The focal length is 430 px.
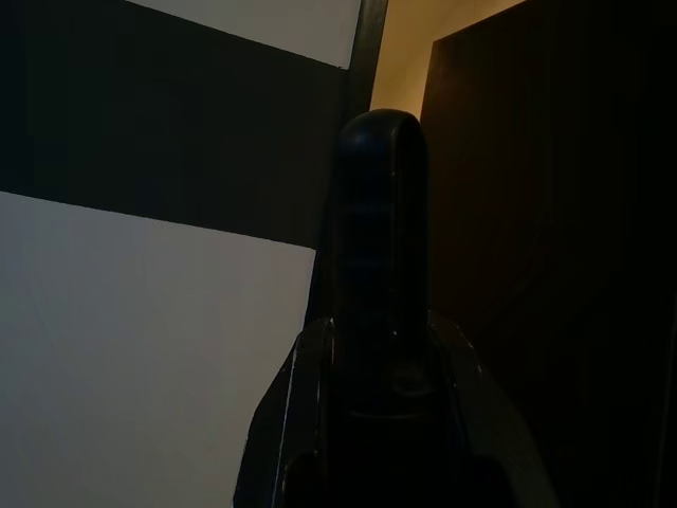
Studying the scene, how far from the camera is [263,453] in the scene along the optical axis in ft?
0.200

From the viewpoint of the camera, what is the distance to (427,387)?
0.237ft

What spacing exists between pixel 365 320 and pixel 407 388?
1.4cm

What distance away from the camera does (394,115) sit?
7.2cm

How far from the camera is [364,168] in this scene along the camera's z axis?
70mm

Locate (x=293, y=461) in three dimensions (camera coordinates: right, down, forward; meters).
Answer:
(-0.006, 0.031, 0.060)

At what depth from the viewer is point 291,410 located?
0.215ft

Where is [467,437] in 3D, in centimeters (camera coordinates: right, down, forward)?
(1.9, 2.8, 6.2)

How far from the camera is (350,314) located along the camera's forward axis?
0.072 meters

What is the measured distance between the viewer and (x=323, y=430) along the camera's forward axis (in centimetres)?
6.4

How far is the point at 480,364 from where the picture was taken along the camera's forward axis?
2.94 inches

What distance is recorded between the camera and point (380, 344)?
71 millimetres

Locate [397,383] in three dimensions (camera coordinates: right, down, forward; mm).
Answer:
(10, 23, 72)
